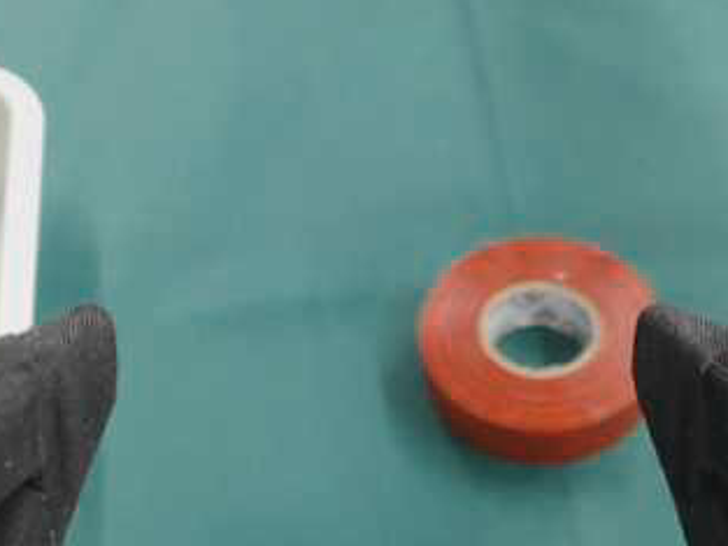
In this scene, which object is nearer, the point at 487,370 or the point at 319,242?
the point at 487,370

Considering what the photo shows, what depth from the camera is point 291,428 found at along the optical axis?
1.495 ft

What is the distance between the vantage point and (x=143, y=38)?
572 millimetres

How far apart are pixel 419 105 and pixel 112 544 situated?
202 millimetres

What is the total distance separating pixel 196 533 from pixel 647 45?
0.256 m

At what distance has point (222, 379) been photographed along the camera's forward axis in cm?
46.9

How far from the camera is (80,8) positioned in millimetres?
585

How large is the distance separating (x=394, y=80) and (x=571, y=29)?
0.236 ft

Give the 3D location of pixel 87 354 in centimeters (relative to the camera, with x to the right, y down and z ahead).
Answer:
(-2.8, 0.8, 15.0)

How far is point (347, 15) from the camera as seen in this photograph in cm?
57.5

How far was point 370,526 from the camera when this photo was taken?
0.433 m

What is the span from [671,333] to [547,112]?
39.3cm

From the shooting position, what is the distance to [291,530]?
0.433 m

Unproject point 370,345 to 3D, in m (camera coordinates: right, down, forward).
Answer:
(0.002, 0.023, 0.474)

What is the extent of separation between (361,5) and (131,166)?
0.116 metres

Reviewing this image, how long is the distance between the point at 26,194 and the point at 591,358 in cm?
18.4

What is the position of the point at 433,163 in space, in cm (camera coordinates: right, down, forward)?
(2.5, -3.9, 52.3)

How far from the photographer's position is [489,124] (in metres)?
0.534

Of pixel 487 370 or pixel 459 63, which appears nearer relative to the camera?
pixel 487 370

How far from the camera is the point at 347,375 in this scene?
0.467 metres

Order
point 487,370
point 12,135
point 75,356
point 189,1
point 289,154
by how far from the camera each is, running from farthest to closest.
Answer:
point 189,1 > point 289,154 > point 12,135 > point 487,370 > point 75,356

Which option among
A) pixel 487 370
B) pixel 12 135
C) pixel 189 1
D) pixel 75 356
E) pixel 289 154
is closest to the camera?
pixel 75 356
